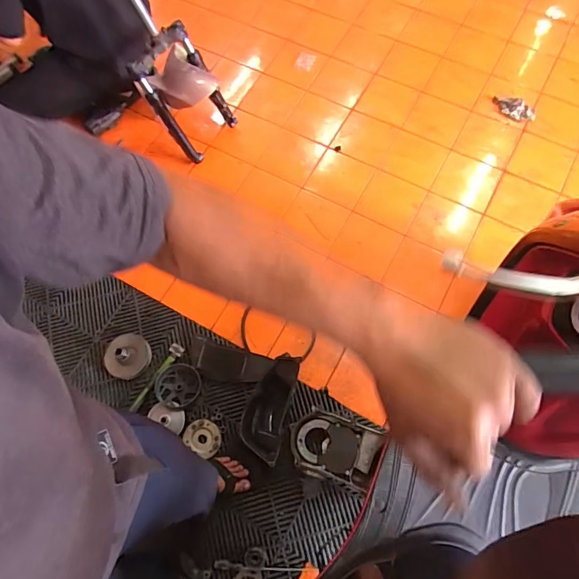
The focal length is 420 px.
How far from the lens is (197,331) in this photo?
1322 millimetres

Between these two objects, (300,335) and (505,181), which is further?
(505,181)

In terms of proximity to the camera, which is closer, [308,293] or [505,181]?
[308,293]

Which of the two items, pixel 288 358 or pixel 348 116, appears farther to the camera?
pixel 348 116

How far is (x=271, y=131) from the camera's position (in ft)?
5.319

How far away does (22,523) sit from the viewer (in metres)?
0.255

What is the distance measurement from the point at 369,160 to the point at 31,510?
148.5cm

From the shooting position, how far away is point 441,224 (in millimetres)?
1426

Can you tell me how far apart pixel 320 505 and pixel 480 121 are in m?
1.455

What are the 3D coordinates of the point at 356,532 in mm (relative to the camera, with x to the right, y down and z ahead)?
(134, 486, 836)

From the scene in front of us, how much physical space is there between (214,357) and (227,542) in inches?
19.69

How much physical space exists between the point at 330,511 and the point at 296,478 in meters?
0.127

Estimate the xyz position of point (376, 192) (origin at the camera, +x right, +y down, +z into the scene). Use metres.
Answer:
(0.313, -0.347, 1.498)

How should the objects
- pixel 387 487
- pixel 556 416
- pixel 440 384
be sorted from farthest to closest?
pixel 387 487
pixel 556 416
pixel 440 384

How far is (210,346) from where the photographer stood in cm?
129.6

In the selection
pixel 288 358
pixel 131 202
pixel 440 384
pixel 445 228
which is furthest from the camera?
pixel 445 228

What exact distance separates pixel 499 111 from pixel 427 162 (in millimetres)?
356

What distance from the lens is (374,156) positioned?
1546 mm

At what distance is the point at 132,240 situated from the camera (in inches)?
11.43

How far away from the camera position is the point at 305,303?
0.299 metres

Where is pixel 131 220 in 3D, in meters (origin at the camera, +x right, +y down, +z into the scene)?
(-0.108, -0.047, 0.285)

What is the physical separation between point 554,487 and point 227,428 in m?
0.819

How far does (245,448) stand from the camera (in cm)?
120.5
